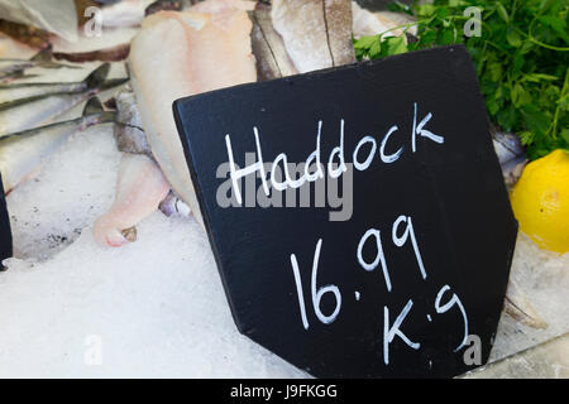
Prompt: Compare the depth of point (497, 82) and point (468, 322). Which is farther? Answer in JSON.
Response: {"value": "point (497, 82)"}

Prompt: What's the range from the camera to the black chalkboard sign at (366, 221)? Use centimeters. Answer in JSON.
Response: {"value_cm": 45.6}

Prompt: What's the straight distance from point (204, 18) over to the black chalkboard sign at (366, 221)? Use centimeters. Answer in JSON.
Response: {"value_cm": 21.2}

Prompt: depth from camera for point (204, 18)
Use centimeters. Answer in JSON.
Response: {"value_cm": 56.1}

Prompt: From the camera's point of view, is point (269, 24) more than 35 cm away? Answer in JSON.
Response: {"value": true}

